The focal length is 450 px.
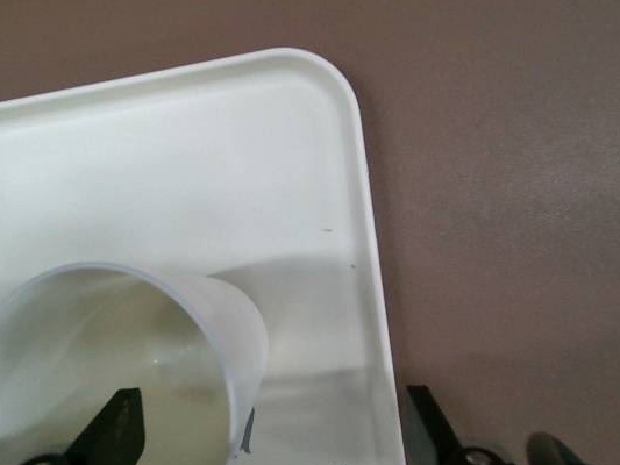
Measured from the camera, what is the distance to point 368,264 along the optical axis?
18.7 cm

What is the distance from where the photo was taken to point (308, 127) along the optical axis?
19.3cm

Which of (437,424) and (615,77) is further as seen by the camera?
(615,77)

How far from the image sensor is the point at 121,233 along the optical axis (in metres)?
0.205

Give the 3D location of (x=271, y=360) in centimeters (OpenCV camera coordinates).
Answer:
(-1.7, 5.6, 19.4)

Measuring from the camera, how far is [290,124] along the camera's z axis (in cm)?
19.4

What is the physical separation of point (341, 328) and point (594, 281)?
0.104 metres

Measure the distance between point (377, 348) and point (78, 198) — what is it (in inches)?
5.98

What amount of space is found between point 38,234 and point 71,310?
69 millimetres

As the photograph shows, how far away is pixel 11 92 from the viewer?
21.8 centimetres

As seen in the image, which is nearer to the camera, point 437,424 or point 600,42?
point 437,424

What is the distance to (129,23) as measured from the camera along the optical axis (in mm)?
210

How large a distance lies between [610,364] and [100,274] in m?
0.202

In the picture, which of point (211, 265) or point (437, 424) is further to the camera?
point (211, 265)

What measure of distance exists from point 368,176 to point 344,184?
0.011 meters

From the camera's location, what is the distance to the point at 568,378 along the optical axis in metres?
0.181

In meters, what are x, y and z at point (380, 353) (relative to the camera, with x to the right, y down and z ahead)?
(0.029, 0.050, 0.185)

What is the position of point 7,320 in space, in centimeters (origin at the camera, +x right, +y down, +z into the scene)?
(-9.5, 2.8, 13.9)

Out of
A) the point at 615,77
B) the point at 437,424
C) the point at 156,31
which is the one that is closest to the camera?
the point at 437,424

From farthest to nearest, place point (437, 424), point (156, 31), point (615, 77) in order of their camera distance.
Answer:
point (156, 31)
point (615, 77)
point (437, 424)

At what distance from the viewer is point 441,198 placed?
190mm

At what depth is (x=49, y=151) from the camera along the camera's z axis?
0.689 feet

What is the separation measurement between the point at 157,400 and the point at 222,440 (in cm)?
3.3
